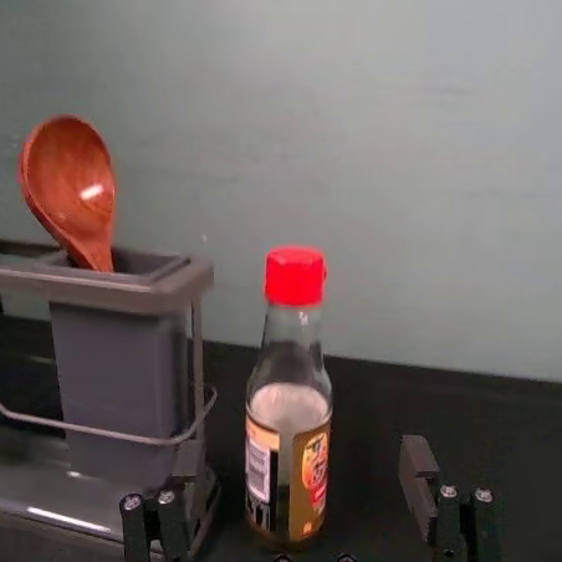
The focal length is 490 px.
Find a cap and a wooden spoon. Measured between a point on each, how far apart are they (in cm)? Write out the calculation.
Cap: at (296, 272), depth ≈ 22.1 cm
Wooden spoon: at (66, 175), depth ≈ 26.0 cm
Difference in the image plane ≈ 13.1 cm
Depth difference = 26.0 - 22.1 = 3.9 cm
Straight-line distance = √(difference in the image plane² + depth difference²) = √(13.1² + 3.9²) = 13.7 cm
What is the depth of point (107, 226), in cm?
27.4
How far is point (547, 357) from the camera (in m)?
0.772
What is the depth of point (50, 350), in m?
0.528
